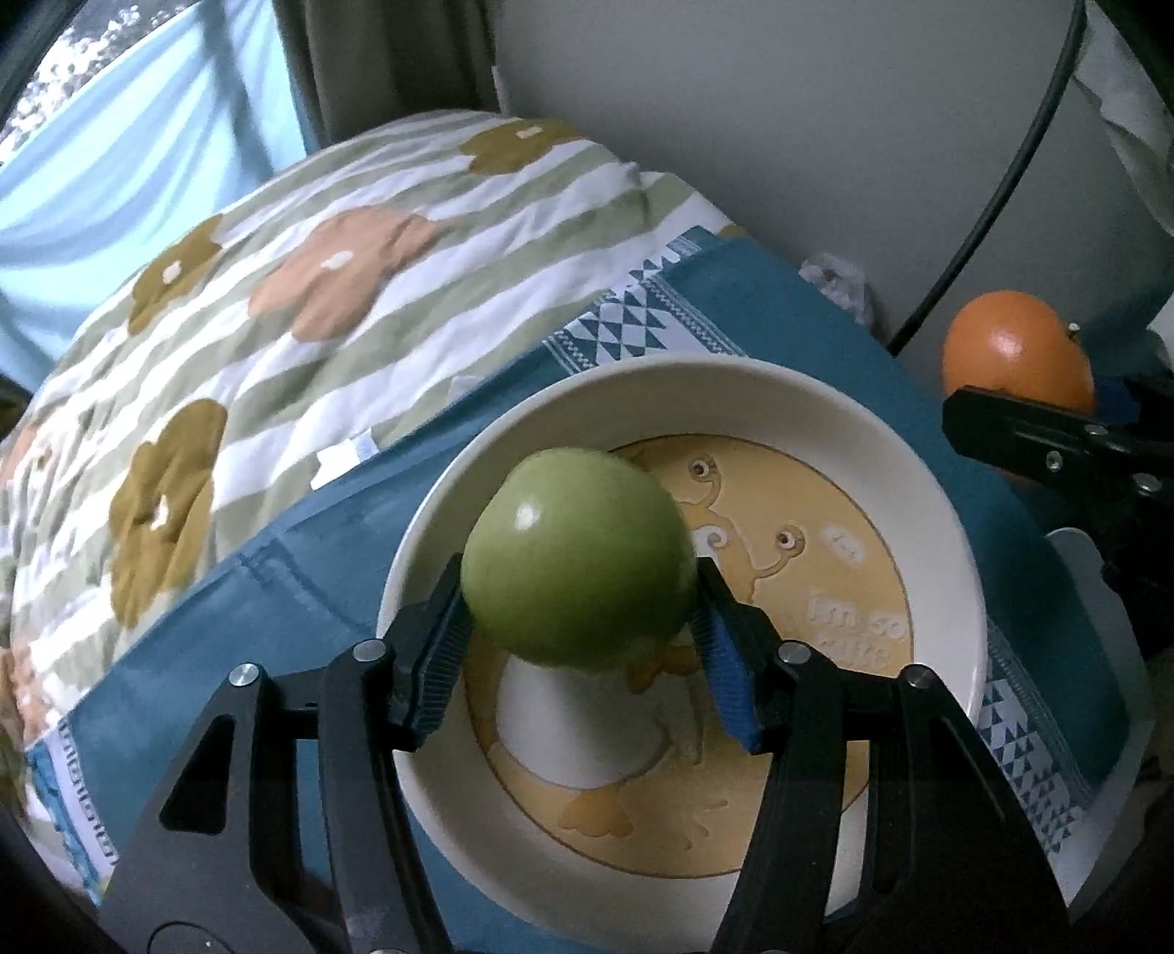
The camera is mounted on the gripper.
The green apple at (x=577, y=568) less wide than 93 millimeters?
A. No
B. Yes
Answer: B
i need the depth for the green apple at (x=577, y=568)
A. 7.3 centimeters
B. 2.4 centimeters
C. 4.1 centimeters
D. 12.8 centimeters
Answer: A
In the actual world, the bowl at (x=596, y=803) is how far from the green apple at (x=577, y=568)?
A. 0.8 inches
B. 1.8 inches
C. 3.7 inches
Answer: C
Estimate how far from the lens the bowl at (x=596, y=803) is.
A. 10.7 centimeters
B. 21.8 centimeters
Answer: A
